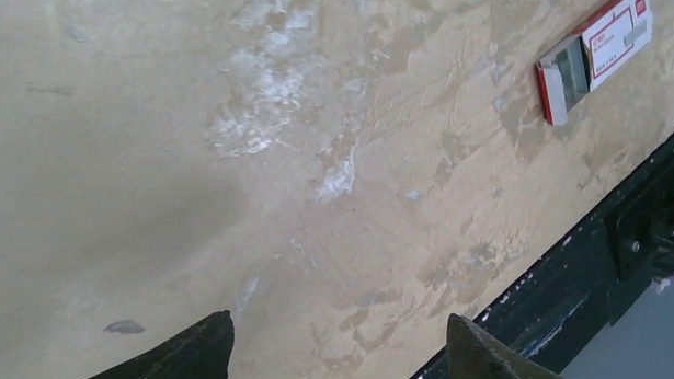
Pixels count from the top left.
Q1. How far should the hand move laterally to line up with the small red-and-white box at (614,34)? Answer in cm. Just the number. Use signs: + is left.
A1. -16.5

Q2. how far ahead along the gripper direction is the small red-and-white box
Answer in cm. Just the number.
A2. 21.2

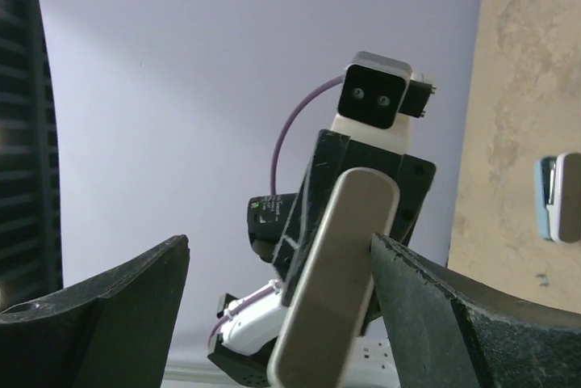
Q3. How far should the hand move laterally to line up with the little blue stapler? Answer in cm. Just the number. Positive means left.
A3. -32.2

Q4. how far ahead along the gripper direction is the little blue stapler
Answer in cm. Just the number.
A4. 21.0

